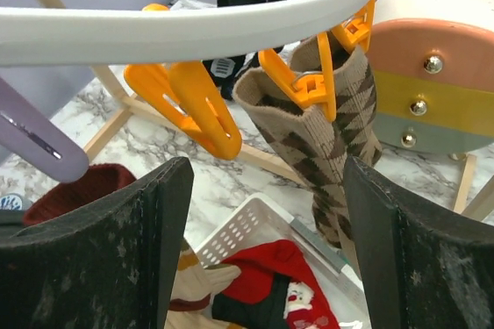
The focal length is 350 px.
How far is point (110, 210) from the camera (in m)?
0.09
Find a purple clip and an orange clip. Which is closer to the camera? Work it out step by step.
Purple clip: at (25, 132), depth ≈ 11.4 cm
Orange clip: at (308, 89), depth ≈ 17.1 cm
Depths: 11.4 < 17.1
Closer: purple clip
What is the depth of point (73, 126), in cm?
67.7
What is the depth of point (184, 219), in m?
0.14
